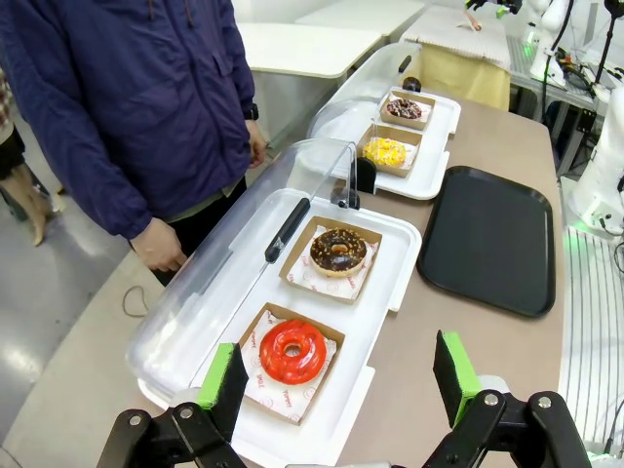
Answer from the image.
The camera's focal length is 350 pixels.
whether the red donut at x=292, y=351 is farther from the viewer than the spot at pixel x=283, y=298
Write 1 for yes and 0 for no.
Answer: 0
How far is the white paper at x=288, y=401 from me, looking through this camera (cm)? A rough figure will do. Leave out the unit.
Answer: 45
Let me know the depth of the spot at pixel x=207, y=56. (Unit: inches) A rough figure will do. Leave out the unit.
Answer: 23
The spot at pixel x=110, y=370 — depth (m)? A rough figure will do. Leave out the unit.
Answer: 1.33
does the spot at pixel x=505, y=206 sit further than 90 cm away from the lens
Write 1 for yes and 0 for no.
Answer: 0
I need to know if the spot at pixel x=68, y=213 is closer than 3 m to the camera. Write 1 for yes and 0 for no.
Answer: 1
